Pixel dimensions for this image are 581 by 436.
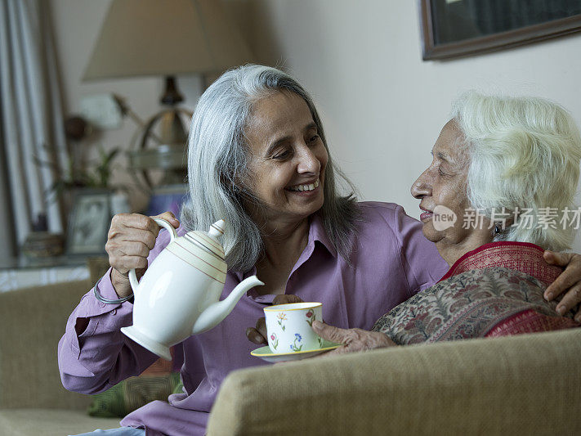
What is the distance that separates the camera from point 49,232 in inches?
113

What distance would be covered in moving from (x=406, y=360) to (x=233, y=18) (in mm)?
2276

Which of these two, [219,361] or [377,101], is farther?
[377,101]

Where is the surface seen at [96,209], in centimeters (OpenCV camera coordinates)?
(-76, -4, 276)

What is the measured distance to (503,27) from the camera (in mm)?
1605

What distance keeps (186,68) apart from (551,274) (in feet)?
5.56

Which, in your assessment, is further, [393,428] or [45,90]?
[45,90]

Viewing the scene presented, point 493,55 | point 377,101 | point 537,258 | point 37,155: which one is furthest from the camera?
point 37,155

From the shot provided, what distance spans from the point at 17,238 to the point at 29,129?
0.48 metres

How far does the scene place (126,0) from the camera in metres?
2.51

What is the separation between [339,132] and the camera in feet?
6.98

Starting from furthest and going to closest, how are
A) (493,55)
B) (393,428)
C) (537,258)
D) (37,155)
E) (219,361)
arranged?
1. (37,155)
2. (493,55)
3. (219,361)
4. (537,258)
5. (393,428)

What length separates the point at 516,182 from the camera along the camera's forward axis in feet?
3.68

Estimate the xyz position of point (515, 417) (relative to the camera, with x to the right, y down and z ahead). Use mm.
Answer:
(250, 222, 791)

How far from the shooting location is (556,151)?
113 centimetres

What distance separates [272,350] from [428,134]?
90 centimetres

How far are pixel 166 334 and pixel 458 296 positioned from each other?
418mm

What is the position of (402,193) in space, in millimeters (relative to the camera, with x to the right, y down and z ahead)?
(297, -65, 1879)

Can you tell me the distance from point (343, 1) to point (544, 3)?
0.74 m

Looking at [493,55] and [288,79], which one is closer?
[288,79]

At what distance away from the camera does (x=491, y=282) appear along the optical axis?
1003mm

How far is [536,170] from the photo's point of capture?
113cm

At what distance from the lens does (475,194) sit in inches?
45.7
